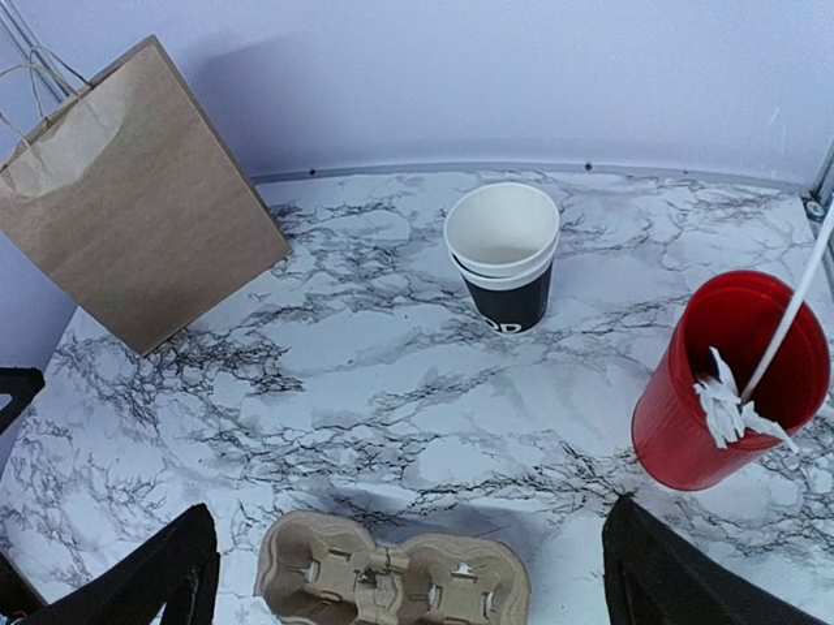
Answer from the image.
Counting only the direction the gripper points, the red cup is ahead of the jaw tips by 15.9 cm.
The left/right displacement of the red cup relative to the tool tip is 22.1 cm right.
